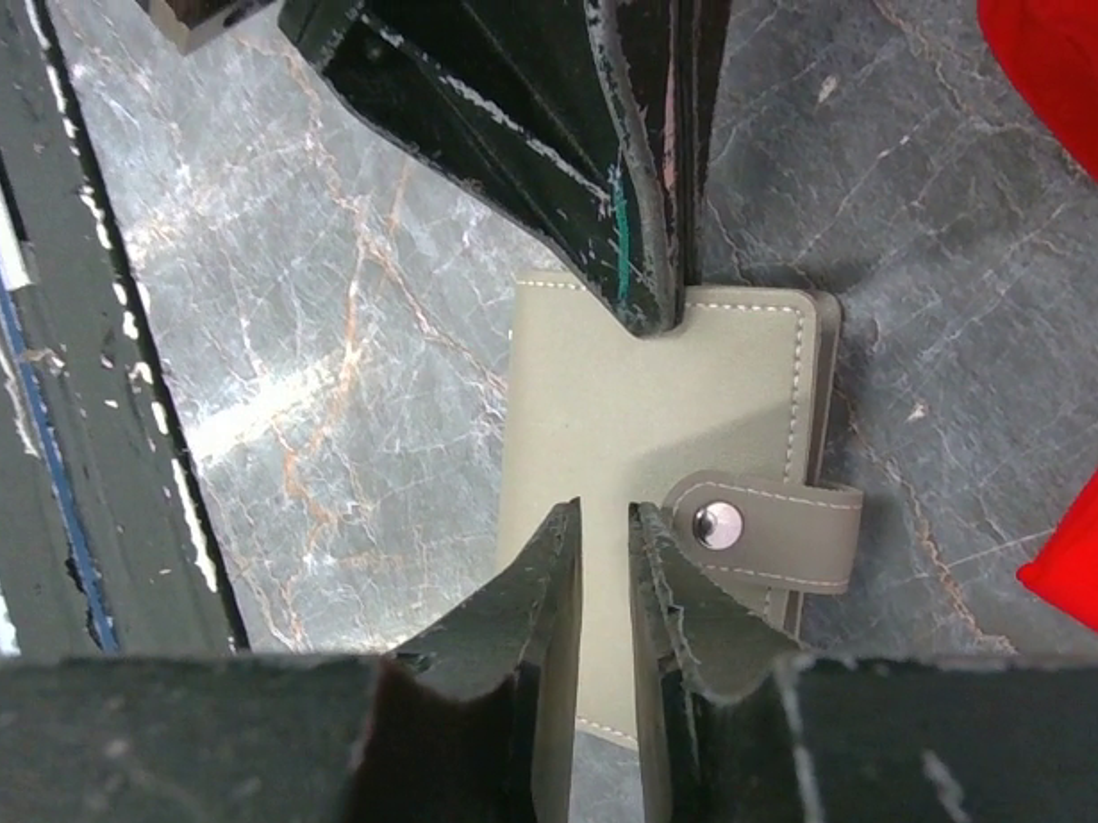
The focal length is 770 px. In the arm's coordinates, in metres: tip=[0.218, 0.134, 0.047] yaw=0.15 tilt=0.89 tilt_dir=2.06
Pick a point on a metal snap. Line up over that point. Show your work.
Metal snap: pixel (718, 518)
Where the gripper would land: (671, 489)
Error right in the image ≈ 0.019 m
Error up in the image ≈ -0.001 m
Image right, in the arm's axes = (cos(yaw), sin(yaw)) = (cos(0.15), sin(0.15)) = (0.989, 0.149)
Image up, in the arm's axes = (-sin(yaw), cos(yaw)) = (-0.149, 0.989)
Move = error right × image right + error up × image up = 0.019 × (0.989, 0.149) + (-0.001) × (-0.149, 0.989) = (0.019, 0.002) m
New position = tip + move = (0.218, 0.134) + (0.019, 0.002) = (0.237, 0.136) m
Distance to move = √(0.019² + 0.002²) = 0.019 m
Lined up before moving (within 0.02 m)? 0.019 < 0.02, so yes
